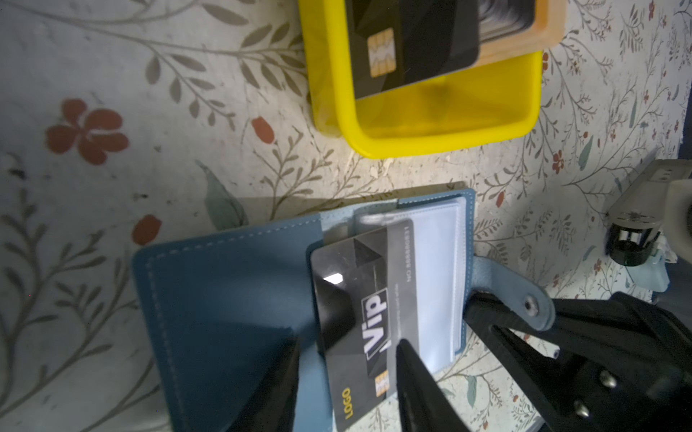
Q1. In the eye-in-hand camera, how far vertically is the blue card holder located at (x=224, y=287) from the gripper's approach line? Answer in a sentence.
A1. The end-effector-frame vertical offset from the gripper line to the blue card holder located at (x=224, y=287) comes out to 0.030 metres up.

Q2. what's the in-plane offset to the yellow plastic tray located at (x=472, y=107) from the tool tip's line
Answer in a sentence.
A2. You point straight at the yellow plastic tray located at (x=472, y=107) after moving 0.061 metres to the right and 0.079 metres up.

Q3. Along the direction of approach, how far does the black VIP credit card located at (x=363, y=269) lie ahead of the tips? Answer in a sentence.
A3. The forward distance from the fingertips along the gripper's pointing direction to the black VIP credit card located at (x=363, y=269) is 0.023 metres.

Q4. on the wrist cam picture how far up or down is the black VIP credit card located at (x=363, y=269) from where the fingers aim
Answer in a sentence.
A4. In the eye-in-hand camera, the up/down gap between the gripper's aim and the black VIP credit card located at (x=363, y=269) is 0.020 metres up.

